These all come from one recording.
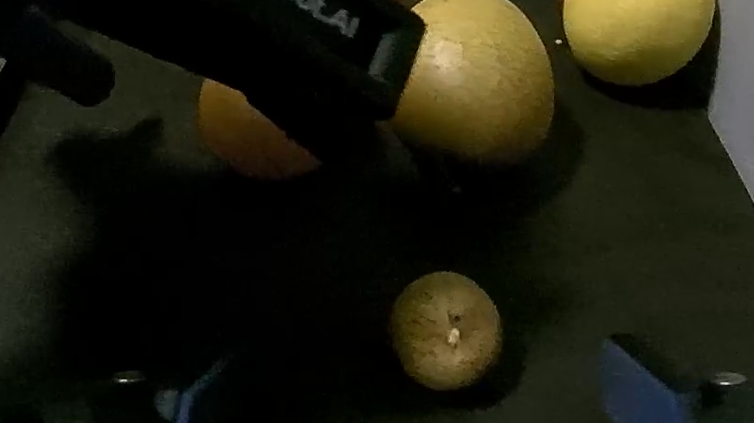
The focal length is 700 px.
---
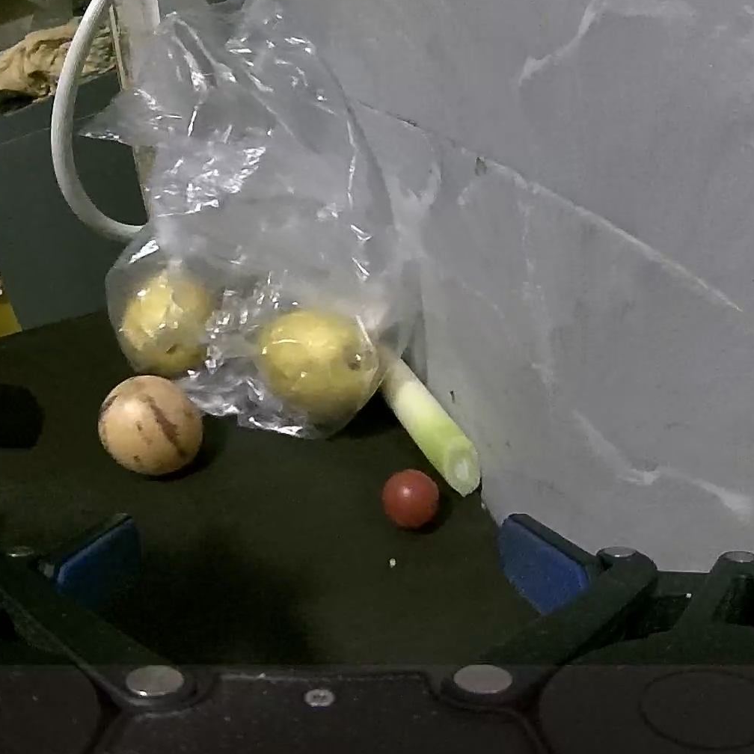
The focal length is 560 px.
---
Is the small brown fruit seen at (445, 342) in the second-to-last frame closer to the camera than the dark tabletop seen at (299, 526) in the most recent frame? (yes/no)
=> Yes.
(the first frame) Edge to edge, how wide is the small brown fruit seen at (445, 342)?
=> Around 1.0 inches.
